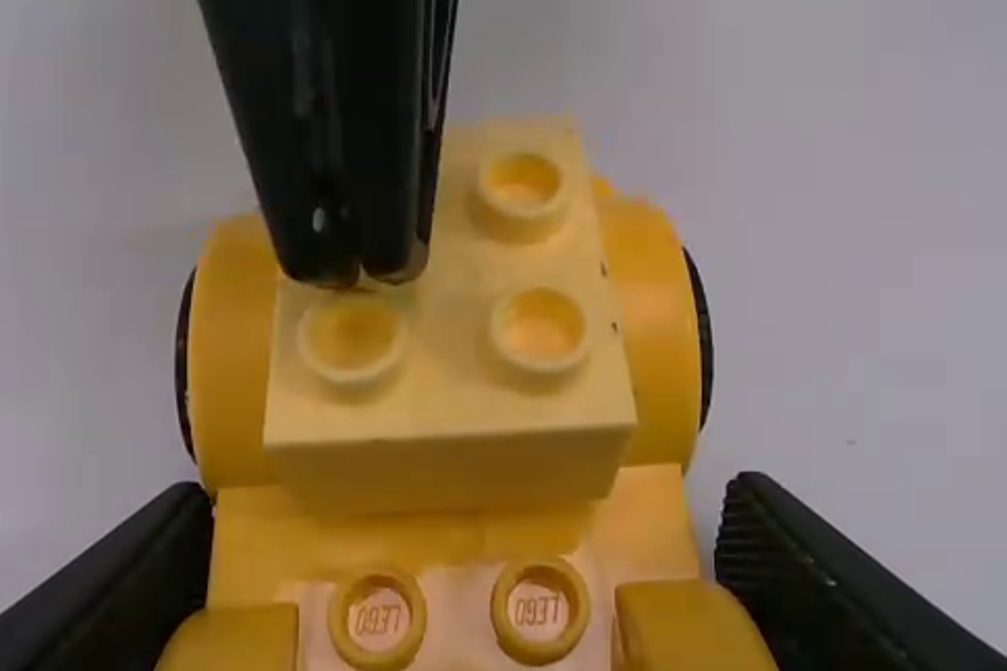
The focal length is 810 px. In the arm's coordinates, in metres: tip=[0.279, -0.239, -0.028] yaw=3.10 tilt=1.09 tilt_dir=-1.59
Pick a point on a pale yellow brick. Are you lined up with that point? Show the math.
Pale yellow brick: pixel (449, 418)
Spot straight below the gripper: (470, 524)
Gap right in the picture ≈ 0.000 m
Gap up in the picture ≈ -0.001 m
Picture right, in the arm's axes = (cos(yaw), sin(yaw)) = (cos(3.10), sin(3.10)) = (-0.999, 0.042)
Picture up, in the arm's axes = (-sin(yaw), cos(yaw)) = (-0.042, -0.999)
Move = gap right × picture right + gap up × picture up = 0.000 × (-0.999, 0.042) + (-0.001) × (-0.042, -0.999) = (0.000, 0.001) m
New position = tip + move = (0.279, -0.239) + (0.000, 0.001) = (0.279, -0.238) m
Length of the move = √(0.000² + 0.001²) = 0.001 m
Lined up (within 0.02 m)? 0.001 < 0.02, so yes
